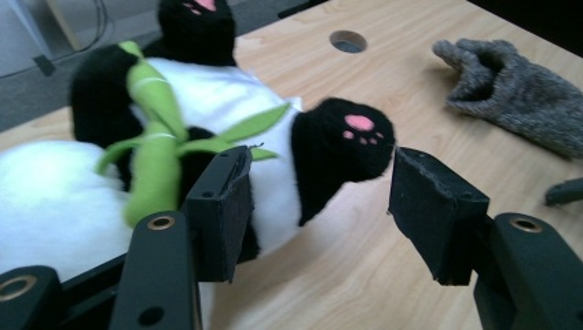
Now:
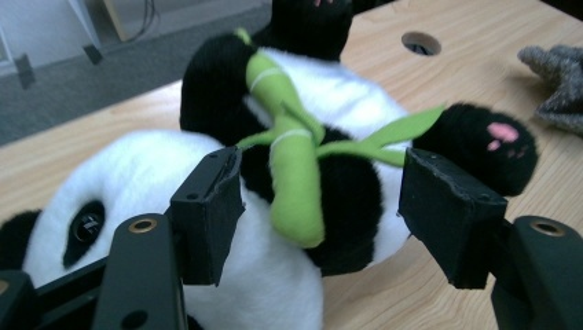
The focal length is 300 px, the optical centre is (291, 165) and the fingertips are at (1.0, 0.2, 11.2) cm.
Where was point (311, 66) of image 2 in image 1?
[200, 72]
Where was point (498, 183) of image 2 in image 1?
[359, 168]
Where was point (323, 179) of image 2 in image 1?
[183, 175]
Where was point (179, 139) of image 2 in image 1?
[56, 149]
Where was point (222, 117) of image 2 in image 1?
[105, 125]
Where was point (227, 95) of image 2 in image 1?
[110, 104]
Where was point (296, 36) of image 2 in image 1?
[183, 45]
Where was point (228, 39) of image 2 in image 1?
[109, 51]
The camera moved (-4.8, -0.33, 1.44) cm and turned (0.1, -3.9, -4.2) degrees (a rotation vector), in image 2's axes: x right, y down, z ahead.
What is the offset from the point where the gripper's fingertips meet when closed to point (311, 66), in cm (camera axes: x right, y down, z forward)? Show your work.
Same point in image 1: (200, 72)
Lens distortion: small
Without the rotation = (200, 72) rotated by (-0.1, 3.9, 4.2) degrees = (229, 69)
Disparity in x = 229 − 311 = -82 px
Pixels from centre = 229 − 291 = -62 px
Depth = (focal length × move right − pixels from centre × move ahead) ÷ disparity = (300 × (-4.8) − (-62) × 1.44) ÷ (-82) = (-1440 − (-89.28)) ÷ (-82) = -1350.72 ÷ (-82) = 16.5 cm
Right of the camera = (x − centre x) × depth ÷ focal length = (311 − 291) × 16.5 ÷ 300 = 1.1 cm
Down from the camera = (y − centre y) × depth ÷ focal length = (66 − 165) × 16.5 ÷ 300 = -5.4 cm
From the fingertips = (right, down, depth) − fingertips = (1.1, -5.4, 16.5) − (1.0, 0.2, 11.2) = (0.1, -5.6, 5.3) cm
Between the fingers? no
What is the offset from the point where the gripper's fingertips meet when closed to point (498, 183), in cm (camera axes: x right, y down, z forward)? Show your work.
Same point in image 1: (359, 168)
Lens distortion: small
Without the rotation = (359, 168) rotated by (-0.1, 3.9, 4.2) degrees = (380, 174)
Disparity in x = 380 − 498 = -118 px
Pixels from centre = 380 − 291 = 89 px
Depth = (focal length × move right − pixels from centre × move ahead) ÷ disparity = (300 × (-4.8) − 89 × 1.44) ÷ (-118) = (-1440 − 128.16) ÷ (-118) = -1568.16 ÷ (-118) = 13.3 cm
Right of the camera = (x − centre x) × depth ÷ focal length = (498 − 291) × 13.3 ÷ 300 = 9.2 cm
Down from the camera = (y − centre y) × depth ÷ focal length = (183 − 165) × 13.3 ÷ 300 = 0.8 cm
From the fingertips = (right, down, depth) − fingertips = (9.2, 0.8, 13.3) − (1.0, 0.2, 11.2) = (8.2, 0.6, 2.1) cm
Between the fingers? no
